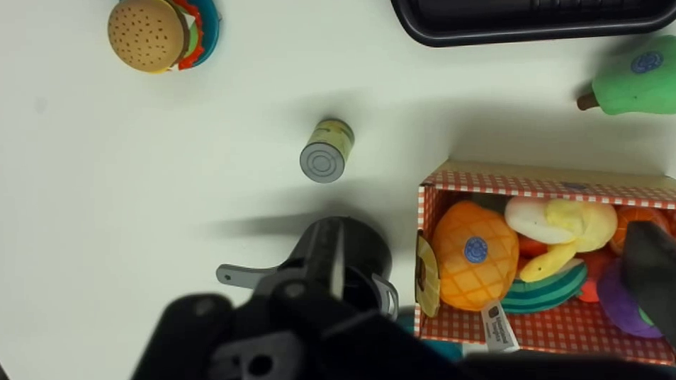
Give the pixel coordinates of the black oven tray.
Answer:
[463, 1]

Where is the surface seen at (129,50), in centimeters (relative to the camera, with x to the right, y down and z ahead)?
(-17.1, -11.6, 44.1)

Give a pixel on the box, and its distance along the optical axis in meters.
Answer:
[632,193], 0.434 meters

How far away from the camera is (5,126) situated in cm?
60.2

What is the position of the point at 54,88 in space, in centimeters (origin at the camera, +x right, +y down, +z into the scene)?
(-29.4, -10.7, 56.7)

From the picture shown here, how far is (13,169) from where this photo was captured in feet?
2.070

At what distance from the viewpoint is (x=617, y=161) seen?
0.499 m

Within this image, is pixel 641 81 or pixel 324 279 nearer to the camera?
pixel 324 279

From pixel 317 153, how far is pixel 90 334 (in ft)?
1.568

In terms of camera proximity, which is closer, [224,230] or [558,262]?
[558,262]

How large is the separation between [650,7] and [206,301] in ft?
1.487

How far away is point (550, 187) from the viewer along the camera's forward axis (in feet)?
1.438

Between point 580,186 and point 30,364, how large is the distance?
0.794 meters

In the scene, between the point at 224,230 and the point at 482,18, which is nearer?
the point at 482,18

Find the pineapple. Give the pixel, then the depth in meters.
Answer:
(474, 269), 0.437 meters

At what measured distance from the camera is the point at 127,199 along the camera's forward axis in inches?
24.58

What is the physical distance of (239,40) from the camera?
505mm

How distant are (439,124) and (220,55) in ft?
0.741

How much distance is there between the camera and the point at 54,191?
63.7 centimetres

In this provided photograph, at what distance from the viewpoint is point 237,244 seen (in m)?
0.630
